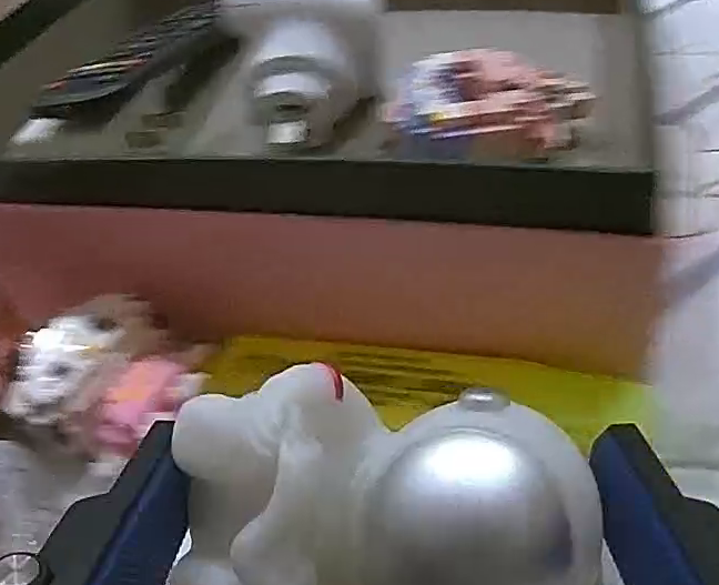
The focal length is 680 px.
From where the camera stands, is pixel (220, 376) or pixel (334, 106) closer?
Options: pixel (220, 376) | pixel (334, 106)
pixel (220, 376)
Distance of pixel (353, 63) from the lens?
Options: 222 millimetres | 156 millimetres
222 millimetres
Give the depth of pixel (580, 269) relative to the camera.
Options: 124 millimetres | 221 millimetres | 395 millimetres
124 millimetres
